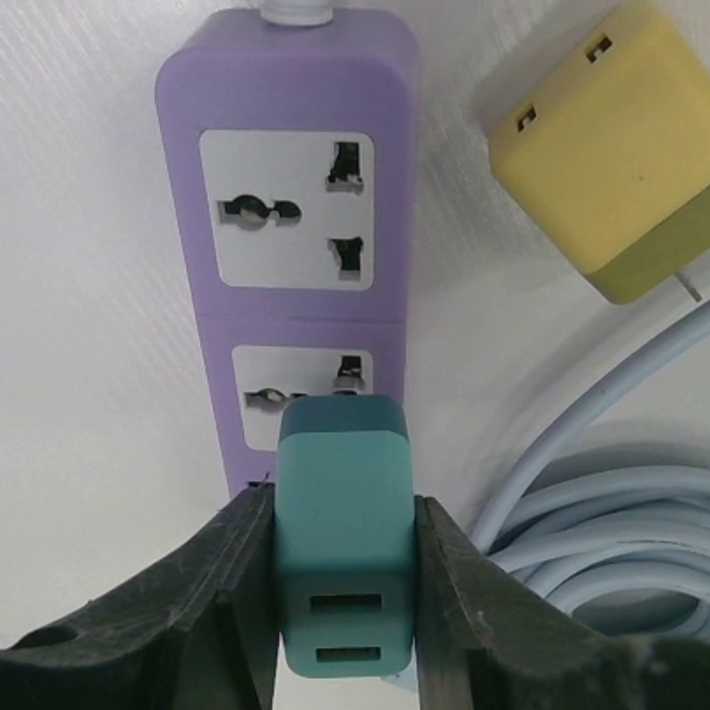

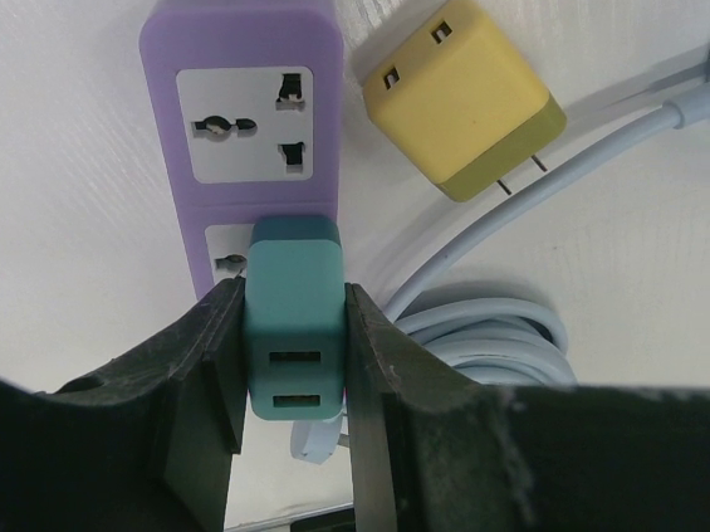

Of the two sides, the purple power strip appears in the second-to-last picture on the left.
